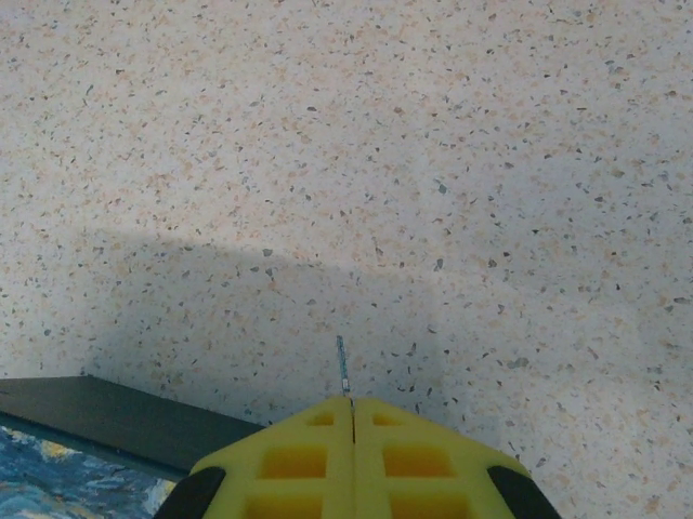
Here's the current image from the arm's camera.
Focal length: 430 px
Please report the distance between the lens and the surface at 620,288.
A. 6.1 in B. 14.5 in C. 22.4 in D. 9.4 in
A
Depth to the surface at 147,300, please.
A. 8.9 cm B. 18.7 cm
B
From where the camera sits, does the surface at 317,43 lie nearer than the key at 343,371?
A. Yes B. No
B
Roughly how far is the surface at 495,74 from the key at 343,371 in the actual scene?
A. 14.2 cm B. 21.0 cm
A
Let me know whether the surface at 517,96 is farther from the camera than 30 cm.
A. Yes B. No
B
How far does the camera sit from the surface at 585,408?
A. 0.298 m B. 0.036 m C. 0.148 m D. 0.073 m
C
